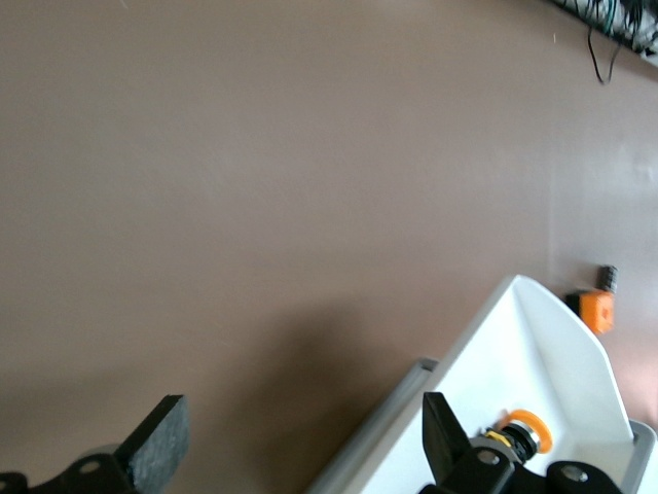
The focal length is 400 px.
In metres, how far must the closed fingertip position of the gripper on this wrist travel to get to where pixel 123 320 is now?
0.258

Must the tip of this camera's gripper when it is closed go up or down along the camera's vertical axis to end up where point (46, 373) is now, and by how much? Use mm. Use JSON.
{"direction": "down", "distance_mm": 37}

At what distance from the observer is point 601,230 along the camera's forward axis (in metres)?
0.953

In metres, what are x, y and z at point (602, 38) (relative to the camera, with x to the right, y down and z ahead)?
(0.600, -0.471, 0.876)

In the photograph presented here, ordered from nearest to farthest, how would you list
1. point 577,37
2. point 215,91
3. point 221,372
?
1. point 215,91
2. point 221,372
3. point 577,37

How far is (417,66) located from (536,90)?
321 mm

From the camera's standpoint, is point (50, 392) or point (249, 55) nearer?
point (50, 392)

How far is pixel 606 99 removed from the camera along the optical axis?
91.2 centimetres

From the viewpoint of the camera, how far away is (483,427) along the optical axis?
341 millimetres

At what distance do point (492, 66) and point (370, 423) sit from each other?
1.903 ft

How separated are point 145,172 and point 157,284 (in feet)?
0.336

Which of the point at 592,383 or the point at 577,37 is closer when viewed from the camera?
the point at 592,383

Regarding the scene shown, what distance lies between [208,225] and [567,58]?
31.38 inches

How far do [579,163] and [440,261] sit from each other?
0.496 meters

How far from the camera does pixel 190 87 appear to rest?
37.2 cm

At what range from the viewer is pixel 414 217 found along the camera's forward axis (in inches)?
22.18

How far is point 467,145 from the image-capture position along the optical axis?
621mm

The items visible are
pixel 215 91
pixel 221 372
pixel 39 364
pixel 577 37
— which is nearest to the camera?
pixel 39 364

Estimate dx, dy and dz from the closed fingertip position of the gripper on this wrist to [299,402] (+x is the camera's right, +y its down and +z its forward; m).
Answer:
(-0.028, 0.117, 0.306)

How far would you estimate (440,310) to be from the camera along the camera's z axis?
0.610 metres

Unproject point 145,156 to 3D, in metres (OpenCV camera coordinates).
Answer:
(-0.167, -0.084, 0.354)

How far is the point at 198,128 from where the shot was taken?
38.0cm

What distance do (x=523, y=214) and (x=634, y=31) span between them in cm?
57.3

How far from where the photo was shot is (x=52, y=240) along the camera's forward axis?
12.53 inches

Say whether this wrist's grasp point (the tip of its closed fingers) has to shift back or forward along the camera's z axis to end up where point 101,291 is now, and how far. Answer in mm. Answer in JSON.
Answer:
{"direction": "forward", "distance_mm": 177}

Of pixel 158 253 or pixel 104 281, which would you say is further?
pixel 158 253

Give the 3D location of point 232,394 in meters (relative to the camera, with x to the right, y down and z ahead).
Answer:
(-0.105, 0.151, 0.420)
